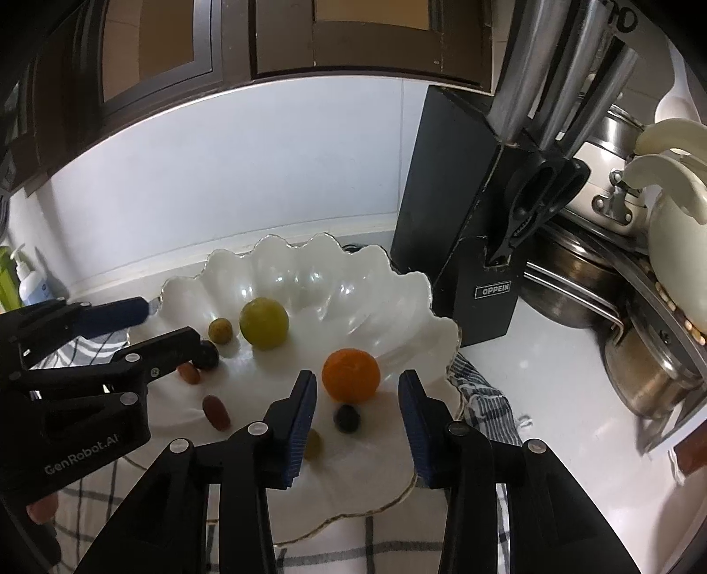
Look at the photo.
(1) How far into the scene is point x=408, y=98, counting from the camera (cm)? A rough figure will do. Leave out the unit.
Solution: 25
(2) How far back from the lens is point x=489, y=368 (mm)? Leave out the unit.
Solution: 239
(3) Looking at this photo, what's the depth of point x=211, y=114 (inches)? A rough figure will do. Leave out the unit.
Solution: 8
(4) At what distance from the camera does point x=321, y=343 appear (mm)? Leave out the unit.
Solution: 256
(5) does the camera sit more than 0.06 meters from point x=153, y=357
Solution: Yes
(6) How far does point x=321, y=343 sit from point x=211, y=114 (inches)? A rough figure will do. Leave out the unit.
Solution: 11
